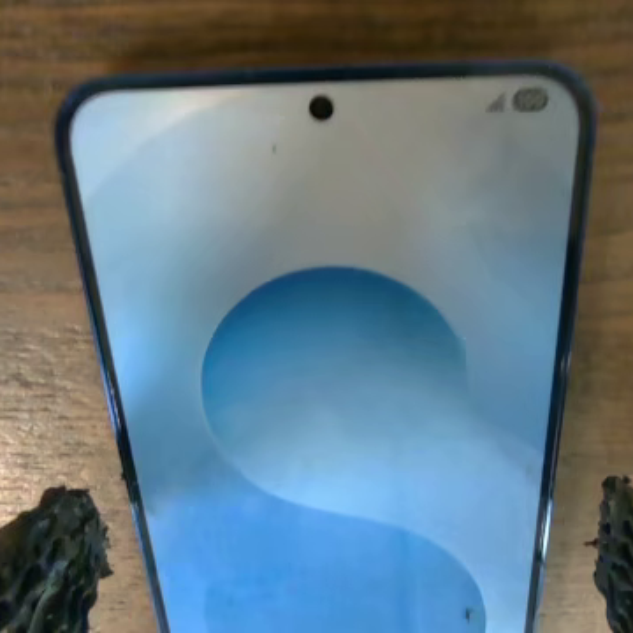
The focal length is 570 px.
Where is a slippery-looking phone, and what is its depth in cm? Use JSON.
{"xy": [327, 217], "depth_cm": 8.2}
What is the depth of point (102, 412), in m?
0.106
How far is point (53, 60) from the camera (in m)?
0.085
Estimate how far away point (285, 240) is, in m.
0.083
